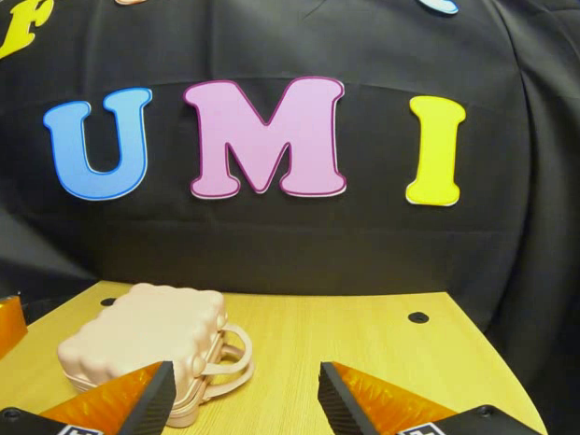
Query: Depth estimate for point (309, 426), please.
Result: It's roughly 35.9 centimetres from the lens.
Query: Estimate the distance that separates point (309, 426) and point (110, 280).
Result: 78.6 centimetres
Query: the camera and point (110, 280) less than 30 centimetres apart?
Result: no
